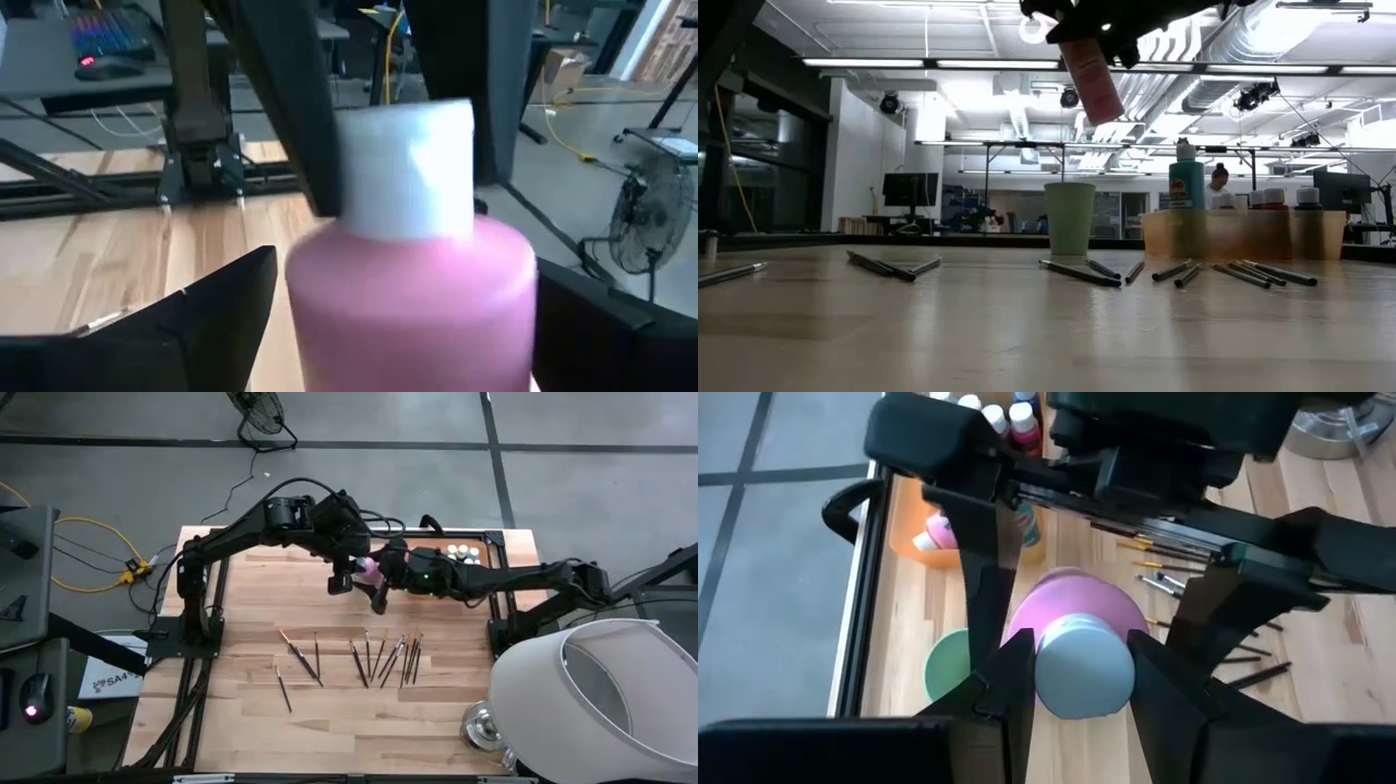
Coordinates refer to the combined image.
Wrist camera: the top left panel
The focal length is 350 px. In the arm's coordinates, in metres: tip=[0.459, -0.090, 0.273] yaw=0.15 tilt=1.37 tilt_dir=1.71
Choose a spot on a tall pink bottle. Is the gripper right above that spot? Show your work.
Tall pink bottle: at (409, 294)
Going straight down, the gripper lands at: (390, 254)
Offset right in the picture ≈ -0.004 m
Offset up in the picture ≈ -0.043 m
Picture right, in the arm's axes = (cos(yaw), sin(yaw)) = (cos(0.15), sin(0.15)) = (0.989, 0.149)
Picture up, in the arm's axes = (-sin(yaw), cos(yaw)) = (-0.149, 0.989)
Move = offset right × picture right + offset up × picture up = -0.004 × (0.989, 0.149) + (-0.043) × (-0.149, 0.989) = (0.002, -0.043) m
Target = tip + move = (0.459, -0.090) + (0.002, -0.043) = (0.461, -0.133) m
Distance to move = √(0.002² + (-0.043)²) = 0.043 m
Lined up (within 0.02 m)? 0.043 ≥ 0.02, so no
